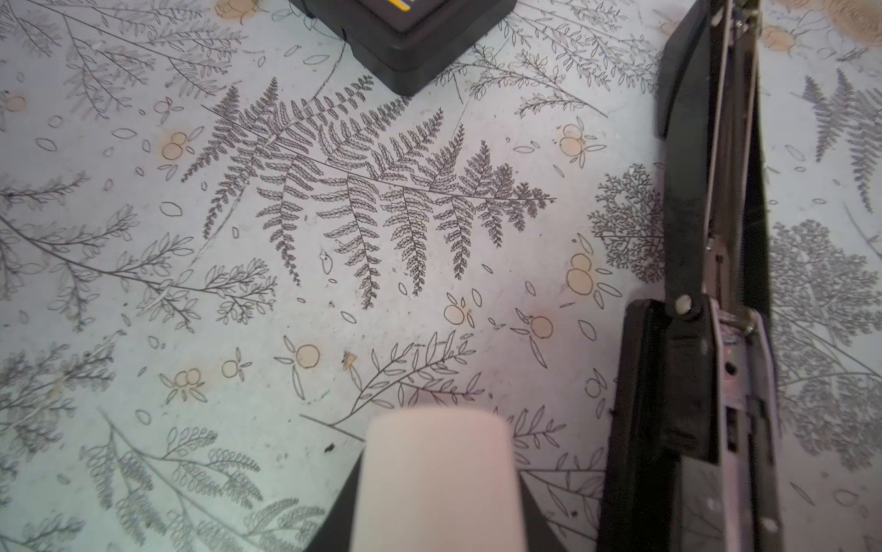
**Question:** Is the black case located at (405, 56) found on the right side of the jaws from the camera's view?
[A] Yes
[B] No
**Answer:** B

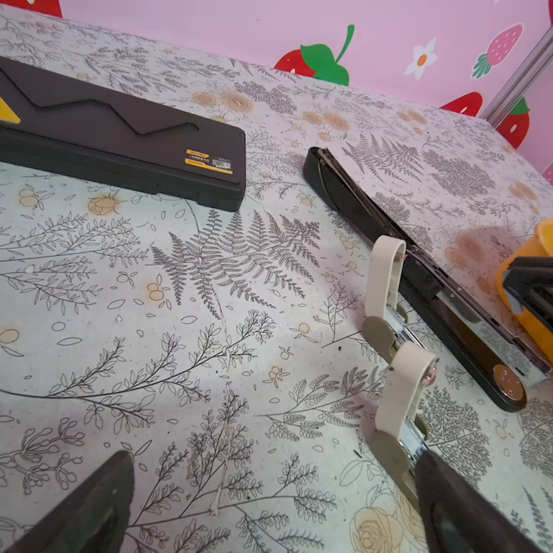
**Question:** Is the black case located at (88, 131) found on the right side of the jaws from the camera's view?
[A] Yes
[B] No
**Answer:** B

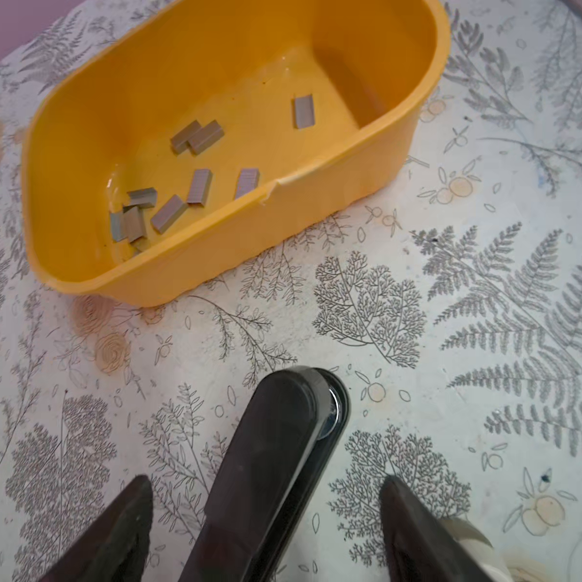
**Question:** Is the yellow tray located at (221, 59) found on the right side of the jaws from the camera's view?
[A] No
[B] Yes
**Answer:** A

